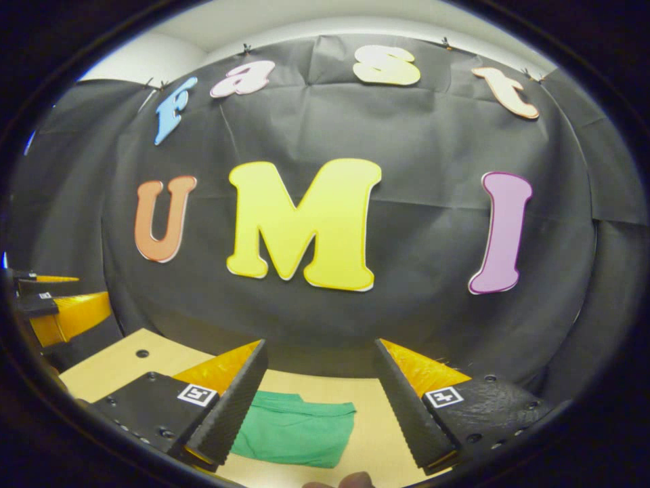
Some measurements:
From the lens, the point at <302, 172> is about forty-five centimetres away.
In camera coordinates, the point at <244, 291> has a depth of forty-seven centimetres.
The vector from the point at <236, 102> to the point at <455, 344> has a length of one hundred centimetres.
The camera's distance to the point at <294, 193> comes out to forty-five centimetres.
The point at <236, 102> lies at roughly forty-nine centimetres from the camera.
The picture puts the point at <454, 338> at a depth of forty-two centimetres.
